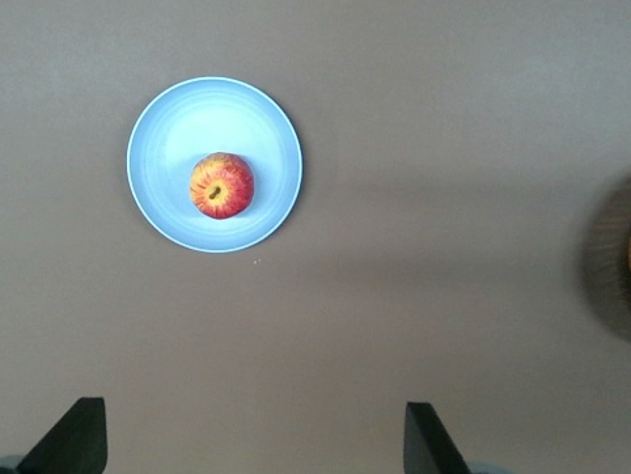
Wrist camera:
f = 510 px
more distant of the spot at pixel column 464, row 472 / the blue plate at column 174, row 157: The blue plate at column 174, row 157
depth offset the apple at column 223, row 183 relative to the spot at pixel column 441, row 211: -0.085 meters
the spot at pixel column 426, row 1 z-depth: 0.570 meters
